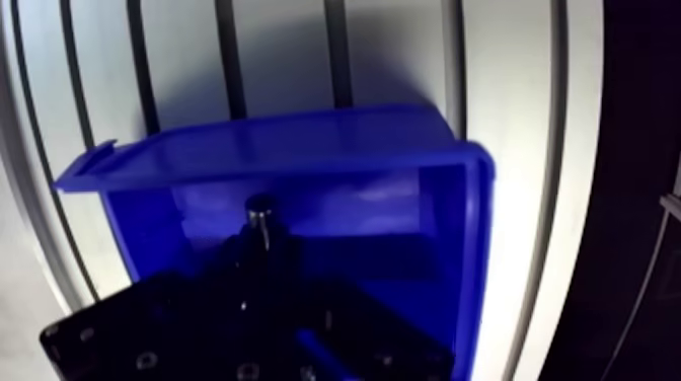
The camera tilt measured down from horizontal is 66°.
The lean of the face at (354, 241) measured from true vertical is 88°.
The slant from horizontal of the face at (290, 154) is 90°.
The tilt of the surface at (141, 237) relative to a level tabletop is 65°.
